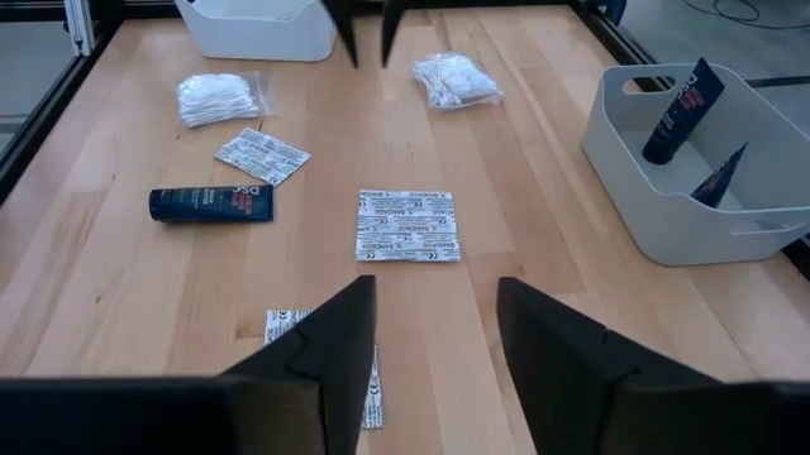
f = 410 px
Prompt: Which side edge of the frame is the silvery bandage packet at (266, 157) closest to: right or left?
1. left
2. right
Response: 1

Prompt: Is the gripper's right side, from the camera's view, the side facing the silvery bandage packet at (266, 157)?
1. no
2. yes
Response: 1

